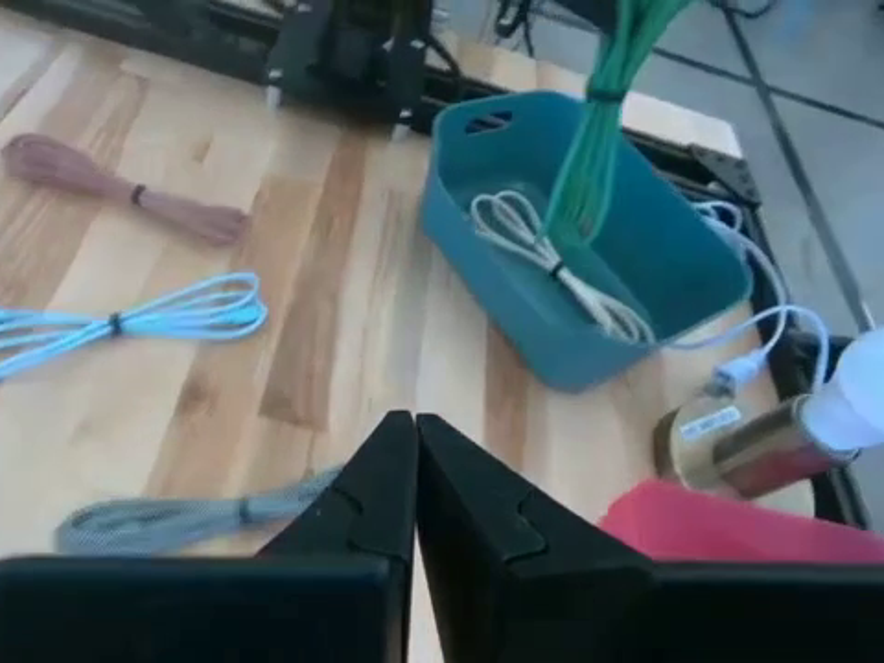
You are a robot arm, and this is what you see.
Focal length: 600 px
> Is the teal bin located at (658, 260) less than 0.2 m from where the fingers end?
No.
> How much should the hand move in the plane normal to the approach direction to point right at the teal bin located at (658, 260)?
0.199 m right; 0.043 m down.
